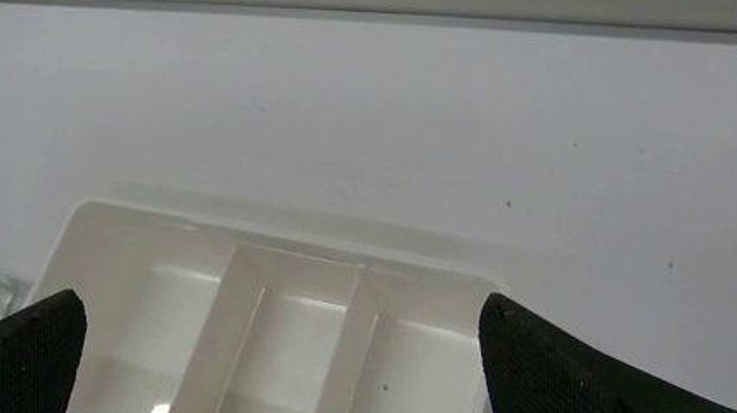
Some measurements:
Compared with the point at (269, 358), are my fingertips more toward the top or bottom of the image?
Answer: The fingertips are closer to the top edge than the point at (269, 358).
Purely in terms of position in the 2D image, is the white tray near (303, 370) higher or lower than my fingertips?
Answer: In the 2D image, the white tray near (303, 370) appears lower than the fingertips.
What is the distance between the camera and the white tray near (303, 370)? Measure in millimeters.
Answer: That's 456 mm.
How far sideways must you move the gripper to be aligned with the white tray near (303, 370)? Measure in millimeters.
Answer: I'd say 3 mm right.
